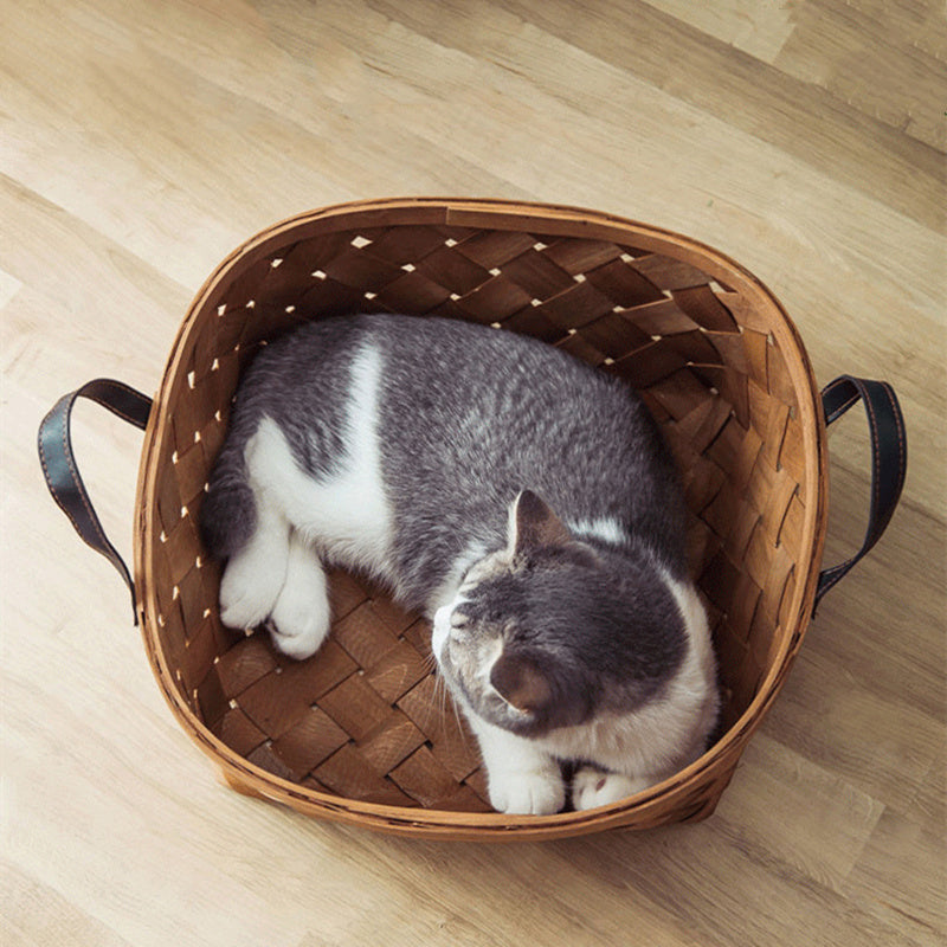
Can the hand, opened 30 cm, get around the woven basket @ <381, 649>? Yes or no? No.
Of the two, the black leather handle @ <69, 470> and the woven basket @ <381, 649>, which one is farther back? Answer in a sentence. The woven basket is more distant.
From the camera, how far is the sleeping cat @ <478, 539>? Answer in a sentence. The sleeping cat @ <478, 539> sits about 102 cm away.
